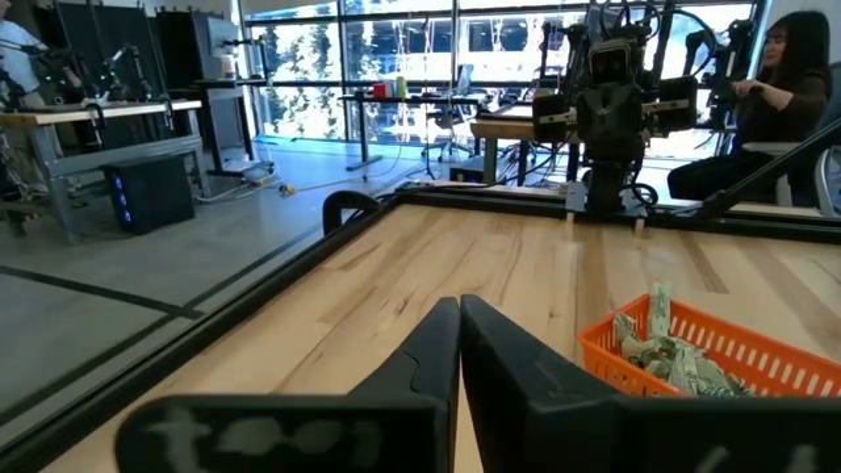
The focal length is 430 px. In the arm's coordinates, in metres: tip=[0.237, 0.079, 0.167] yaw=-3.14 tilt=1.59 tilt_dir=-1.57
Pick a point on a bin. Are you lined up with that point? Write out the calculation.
Bin: at (743, 355)
Spot straight below the gripper: below the image
Offset right in the image ≈ 0.230 m
Offset up in the image ≈ 0.175 m
Image right, in the arm's axes = (cos(yaw), sin(yaw)) = (cos(-3.14), sin(-3.14)) = (-1.000, -0.002)
Image up, in the arm's axes = (-sin(yaw), cos(yaw)) = (0.002, -1.000)
Move = offset right × image right + offset up × image up = 0.230 × (-1.000, -0.002) + 0.175 × (0.002, -1.000) = (-0.230, -0.175) m
New position = tip + move = (0.237, 0.079) + (-0.230, -0.175) = (0.007, -0.096) m
Length of the move = √((-0.230)² + (-0.175)²) = 0.289 m
Lined up (within 0.02 m)? 0.289 ≥ 0.02, so no
